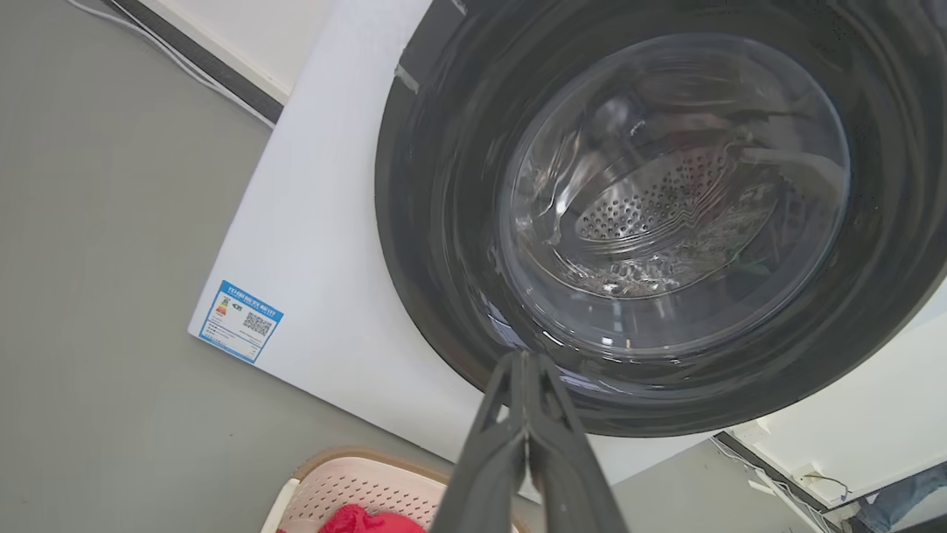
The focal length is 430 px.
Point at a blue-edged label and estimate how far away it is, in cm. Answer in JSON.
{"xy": [239, 326], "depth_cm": 47.4}
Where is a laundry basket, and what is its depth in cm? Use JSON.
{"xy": [351, 475], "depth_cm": 43.3}
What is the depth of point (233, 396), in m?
0.50
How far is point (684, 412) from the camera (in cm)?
48.0
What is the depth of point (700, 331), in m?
0.46
